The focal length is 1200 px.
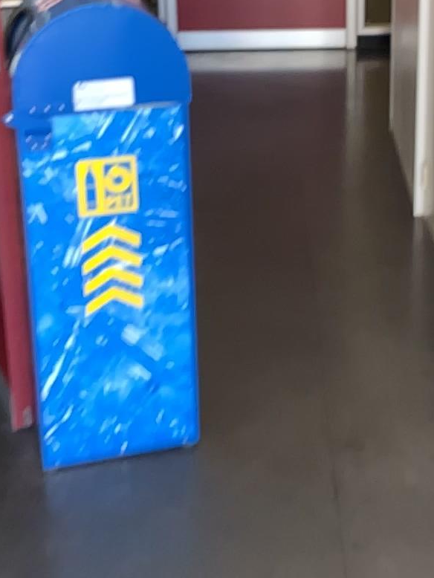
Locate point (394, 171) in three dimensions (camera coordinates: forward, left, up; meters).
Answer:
(4.64, -0.70, 0.45)

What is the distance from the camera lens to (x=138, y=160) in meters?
2.57

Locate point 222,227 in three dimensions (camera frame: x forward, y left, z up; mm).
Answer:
(4200, -18, 214)

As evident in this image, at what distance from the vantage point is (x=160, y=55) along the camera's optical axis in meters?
2.52

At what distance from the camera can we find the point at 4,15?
2.62 metres

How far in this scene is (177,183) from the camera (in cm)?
264

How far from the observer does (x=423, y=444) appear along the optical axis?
115 inches

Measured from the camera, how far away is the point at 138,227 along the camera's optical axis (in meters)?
2.64

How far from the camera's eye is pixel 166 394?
112 inches

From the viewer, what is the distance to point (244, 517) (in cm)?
269

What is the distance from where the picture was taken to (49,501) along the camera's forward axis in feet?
9.11
